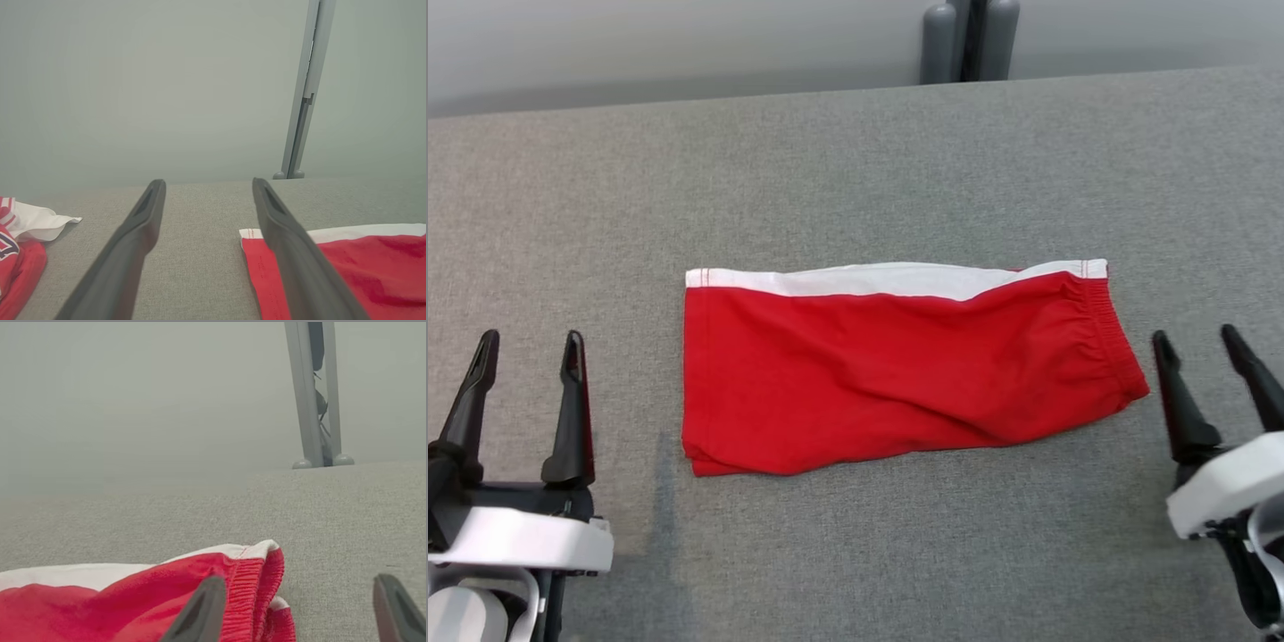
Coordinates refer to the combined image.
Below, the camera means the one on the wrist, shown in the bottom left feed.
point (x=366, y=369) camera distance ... 59 centimeters
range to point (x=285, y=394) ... 64 centimeters
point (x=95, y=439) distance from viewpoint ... 77 centimeters
